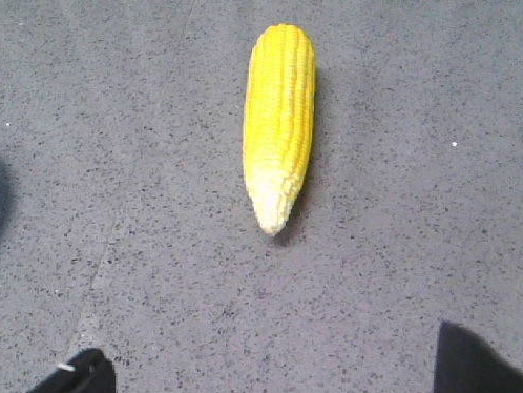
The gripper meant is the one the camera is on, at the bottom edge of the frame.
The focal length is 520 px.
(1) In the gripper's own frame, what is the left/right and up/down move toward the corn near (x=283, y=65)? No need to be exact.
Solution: right: 0 centimetres; up: 6 centimetres
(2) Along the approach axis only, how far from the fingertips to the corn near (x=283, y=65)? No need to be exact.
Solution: about 28 centimetres
